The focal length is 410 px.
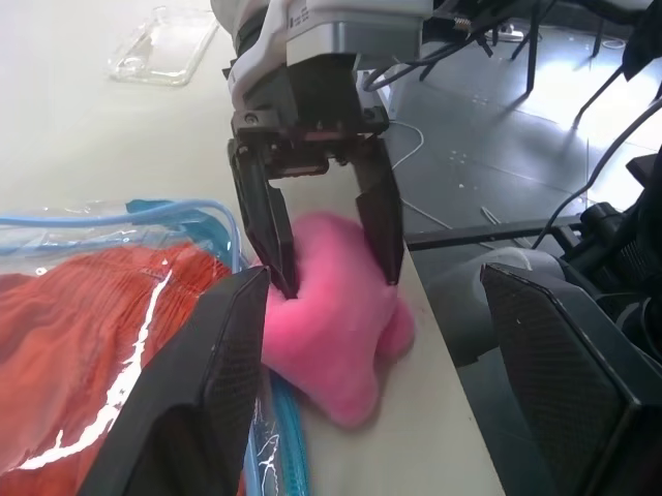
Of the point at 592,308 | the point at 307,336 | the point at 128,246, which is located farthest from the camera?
the point at 128,246

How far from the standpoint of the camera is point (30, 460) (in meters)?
0.16

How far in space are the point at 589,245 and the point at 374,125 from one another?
564mm

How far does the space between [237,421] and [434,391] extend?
6.07 inches

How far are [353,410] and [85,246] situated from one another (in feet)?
0.59

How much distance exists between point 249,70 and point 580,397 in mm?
169

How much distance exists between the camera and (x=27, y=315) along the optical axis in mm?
197

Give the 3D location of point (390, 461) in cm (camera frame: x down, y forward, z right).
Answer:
(9.6, 18.3, 2.7)

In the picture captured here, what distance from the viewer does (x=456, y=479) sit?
181 millimetres

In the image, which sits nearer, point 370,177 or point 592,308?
point 592,308

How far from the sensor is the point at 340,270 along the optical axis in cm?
17.9

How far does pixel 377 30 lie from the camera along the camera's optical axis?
131 mm

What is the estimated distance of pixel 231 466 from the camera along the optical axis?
0.224 feet

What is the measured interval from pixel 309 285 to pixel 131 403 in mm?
117

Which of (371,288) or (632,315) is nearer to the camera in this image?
(371,288)

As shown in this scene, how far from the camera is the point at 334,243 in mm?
186

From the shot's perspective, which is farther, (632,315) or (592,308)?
(632,315)

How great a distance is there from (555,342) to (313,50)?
0.11 meters

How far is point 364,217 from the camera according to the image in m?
0.21

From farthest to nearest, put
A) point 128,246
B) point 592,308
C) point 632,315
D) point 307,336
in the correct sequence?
point 632,315 → point 128,246 → point 307,336 → point 592,308

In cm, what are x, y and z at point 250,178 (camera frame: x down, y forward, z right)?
(-3.2, 18.1, -3.5)

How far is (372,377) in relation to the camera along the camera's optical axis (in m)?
0.19

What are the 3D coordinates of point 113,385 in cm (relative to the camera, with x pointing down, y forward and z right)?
(6.1, 17.9, -9.6)
